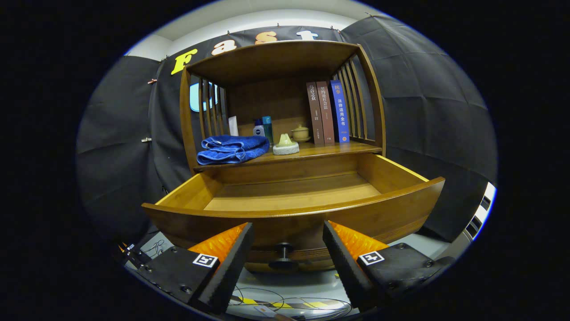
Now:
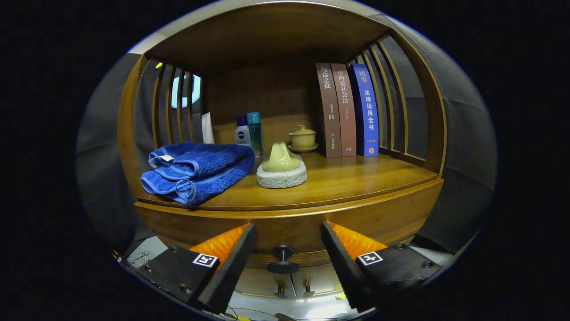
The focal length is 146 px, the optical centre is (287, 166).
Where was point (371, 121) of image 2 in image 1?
[343, 120]
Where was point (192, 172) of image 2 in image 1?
[239, 147]
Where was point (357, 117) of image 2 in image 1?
[334, 117]
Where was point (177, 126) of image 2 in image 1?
[214, 125]
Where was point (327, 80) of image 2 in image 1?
[313, 94]
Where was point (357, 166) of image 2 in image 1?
[330, 146]
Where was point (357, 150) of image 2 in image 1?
[335, 138]
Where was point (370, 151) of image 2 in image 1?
[343, 139]
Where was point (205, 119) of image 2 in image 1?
[232, 121]
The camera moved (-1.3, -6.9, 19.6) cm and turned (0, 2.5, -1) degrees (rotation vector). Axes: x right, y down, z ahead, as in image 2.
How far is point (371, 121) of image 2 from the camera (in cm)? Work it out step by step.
Match in image 1: (343, 120)
Lens distortion: too large to triangulate
Depth ≈ 27.9 cm
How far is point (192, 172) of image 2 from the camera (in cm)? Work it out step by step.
Match in image 1: (239, 147)
Lens distortion: too large to triangulate
Depth ≈ 17.0 cm
